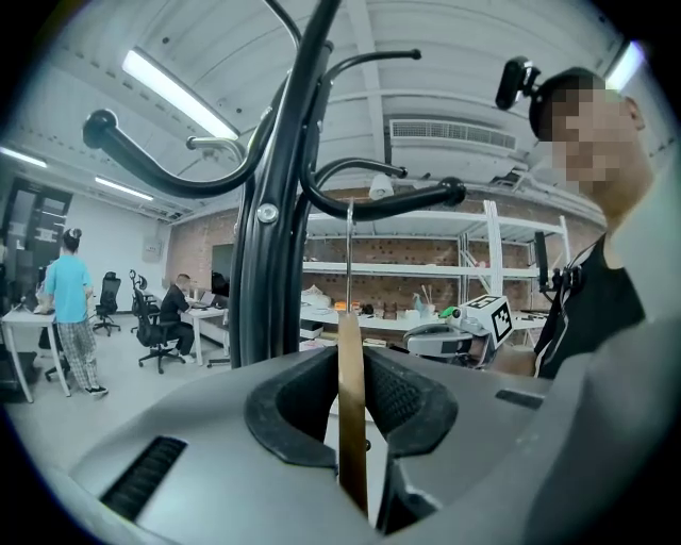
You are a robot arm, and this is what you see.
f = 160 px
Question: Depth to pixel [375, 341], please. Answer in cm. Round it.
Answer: 147 cm

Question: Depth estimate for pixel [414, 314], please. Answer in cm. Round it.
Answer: 117 cm

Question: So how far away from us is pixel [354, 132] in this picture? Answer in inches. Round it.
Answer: 56 in

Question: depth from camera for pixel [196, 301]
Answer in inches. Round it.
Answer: 84 in

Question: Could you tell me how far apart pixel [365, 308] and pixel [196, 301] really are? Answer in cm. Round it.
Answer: 280 cm

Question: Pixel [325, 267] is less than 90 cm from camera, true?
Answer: no

